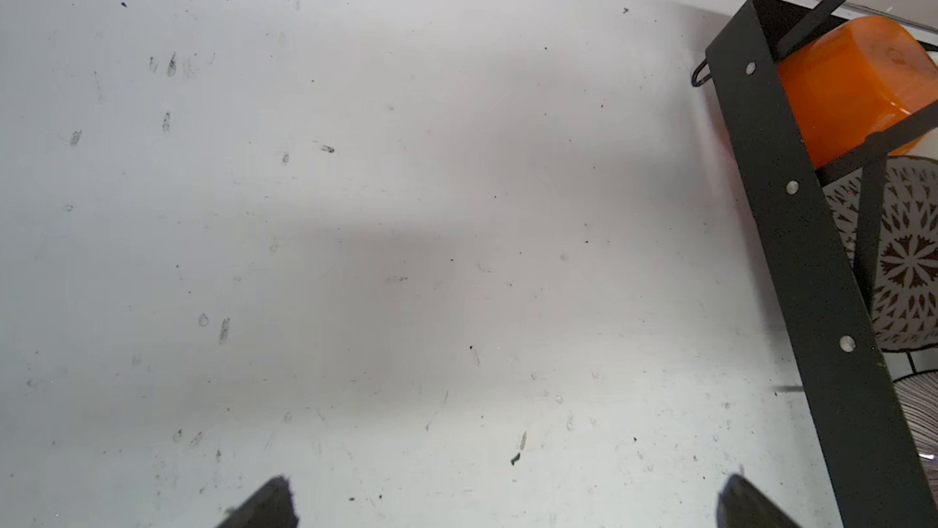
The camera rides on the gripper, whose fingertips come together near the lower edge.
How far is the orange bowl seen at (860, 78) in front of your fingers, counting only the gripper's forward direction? 23.2 cm
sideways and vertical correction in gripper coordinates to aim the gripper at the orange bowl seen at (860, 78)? Right 23.2 cm and up 5.0 cm
